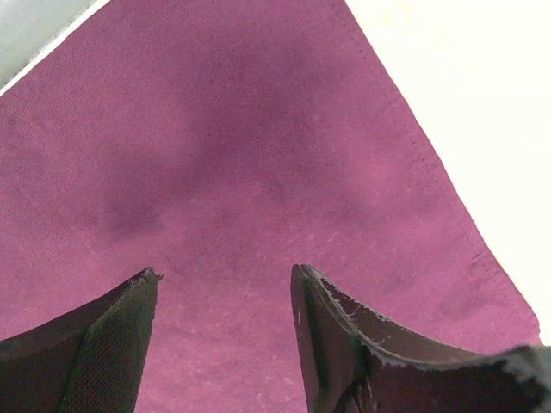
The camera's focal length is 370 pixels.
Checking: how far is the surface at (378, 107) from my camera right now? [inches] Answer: It's 7.2 inches away.
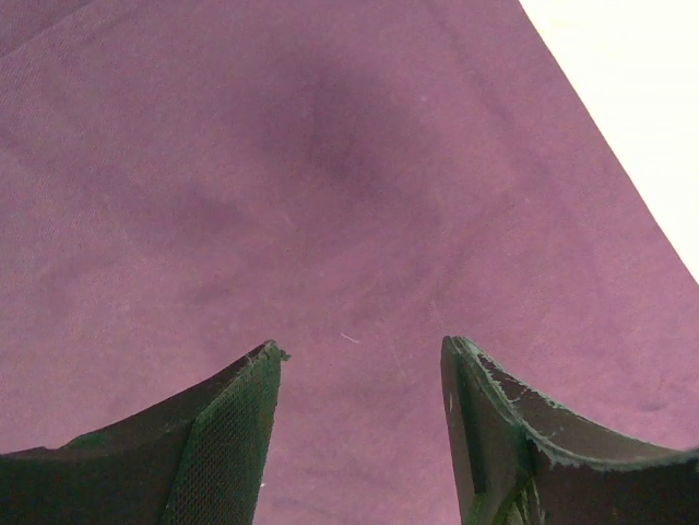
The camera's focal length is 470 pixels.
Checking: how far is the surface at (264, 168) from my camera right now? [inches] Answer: It's 7.7 inches away.
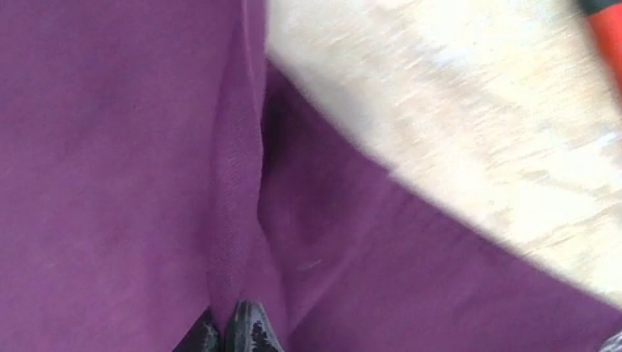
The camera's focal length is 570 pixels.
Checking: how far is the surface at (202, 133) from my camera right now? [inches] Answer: It's 8.0 inches away.
